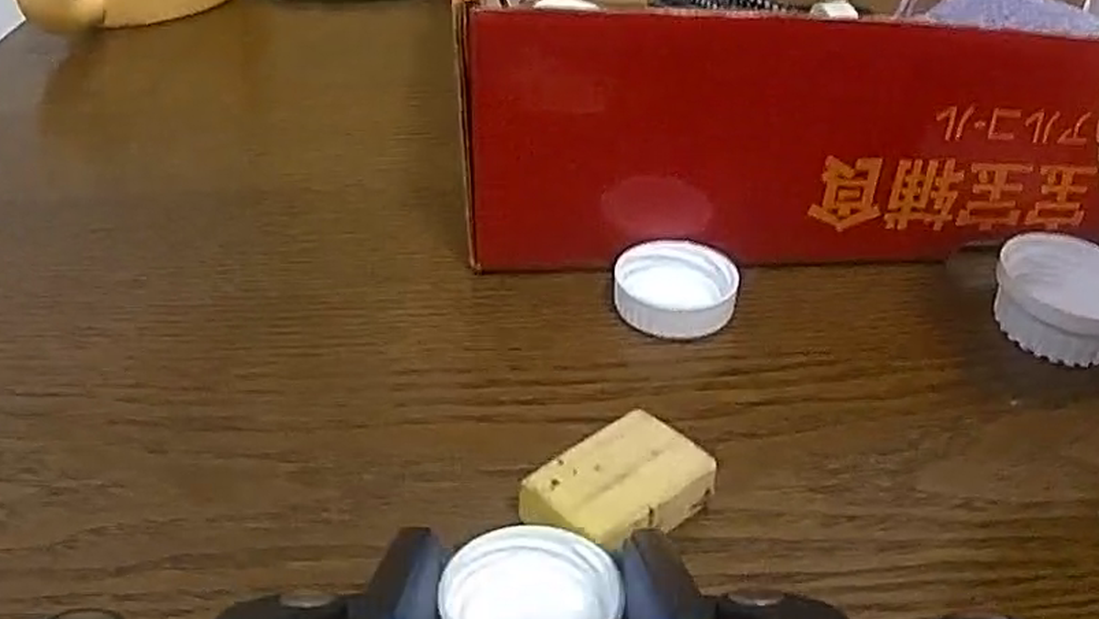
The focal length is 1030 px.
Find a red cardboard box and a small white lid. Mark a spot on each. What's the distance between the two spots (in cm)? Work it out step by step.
Red cardboard box: at (772, 139), depth ~ 24.1 cm
Small white lid: at (674, 286), depth ~ 24.1 cm
Offset across the image ~ 4.3 cm
Depth offset = 24.1 - 24.1 = 0.0 cm
Straight-line distance = sqrt(offset across the image**2 + depth offset**2) = sqrt(4.3**2 + 0.0**2) = 4.3 cm
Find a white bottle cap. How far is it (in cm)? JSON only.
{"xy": [528, 601], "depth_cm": 15.6}
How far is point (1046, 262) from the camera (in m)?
0.24
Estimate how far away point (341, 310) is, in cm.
25.0
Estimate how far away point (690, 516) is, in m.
0.19
